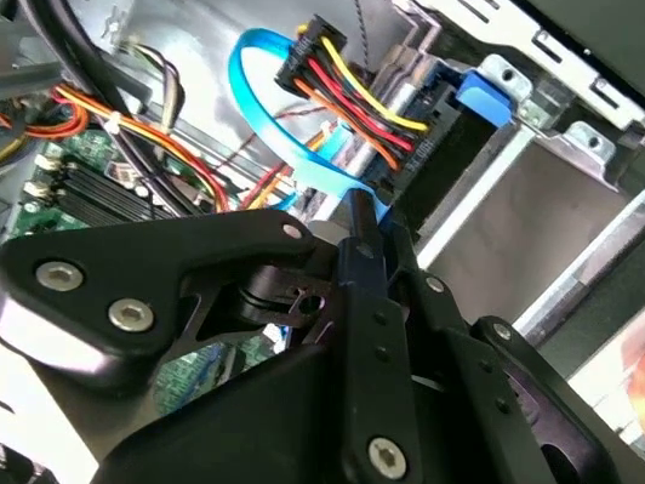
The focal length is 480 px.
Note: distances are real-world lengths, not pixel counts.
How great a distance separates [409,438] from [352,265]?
5.0 centimetres

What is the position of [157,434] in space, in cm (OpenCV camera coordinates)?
(-2.1, 2.5, 6.2)

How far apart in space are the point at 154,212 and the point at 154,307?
0.253 meters

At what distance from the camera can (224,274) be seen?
0.097 metres

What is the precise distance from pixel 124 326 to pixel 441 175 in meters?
0.119

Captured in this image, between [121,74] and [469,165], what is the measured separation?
0.232m

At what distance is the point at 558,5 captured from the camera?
122 millimetres

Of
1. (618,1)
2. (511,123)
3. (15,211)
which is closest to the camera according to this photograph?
(618,1)

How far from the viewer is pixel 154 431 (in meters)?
0.063

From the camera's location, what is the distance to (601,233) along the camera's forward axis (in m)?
0.152

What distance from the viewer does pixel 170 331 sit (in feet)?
0.235

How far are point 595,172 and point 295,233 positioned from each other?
0.112m

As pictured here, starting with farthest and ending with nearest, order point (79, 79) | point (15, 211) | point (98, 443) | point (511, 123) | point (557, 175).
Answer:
1. point (15, 211)
2. point (557, 175)
3. point (79, 79)
4. point (511, 123)
5. point (98, 443)

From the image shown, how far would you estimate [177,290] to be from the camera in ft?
0.261

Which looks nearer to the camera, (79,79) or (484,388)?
(484,388)

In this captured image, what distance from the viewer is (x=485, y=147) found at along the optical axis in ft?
0.512

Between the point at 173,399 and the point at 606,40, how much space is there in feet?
1.215

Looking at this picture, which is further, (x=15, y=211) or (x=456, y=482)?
(x=15, y=211)

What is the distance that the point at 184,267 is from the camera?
0.085 meters

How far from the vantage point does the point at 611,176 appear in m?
0.149

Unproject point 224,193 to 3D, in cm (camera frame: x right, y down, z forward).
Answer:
(-4.9, -2.4, 24.6)

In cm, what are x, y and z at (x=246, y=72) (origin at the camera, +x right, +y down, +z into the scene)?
(-4.6, -10.4, 29.7)
